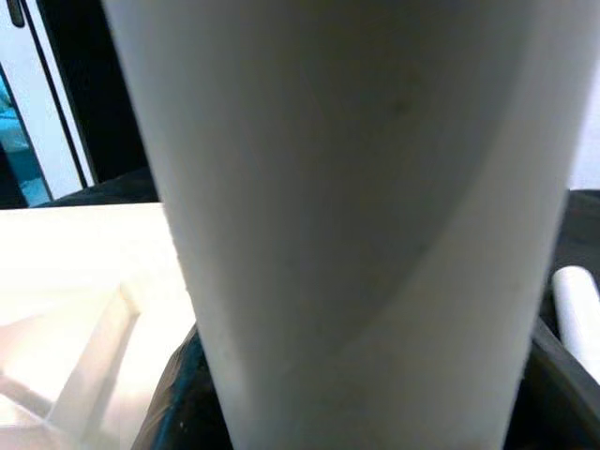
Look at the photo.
the leg at 357,234 distance from lens (inches):
1.8
spatial distance pixel 43,82 to the leg at 357,234 (inches):
34.5
deeper object, pixel 43,82 vs pixel 535,337:
pixel 43,82
pixel 256,150 depth (inches):
1.7
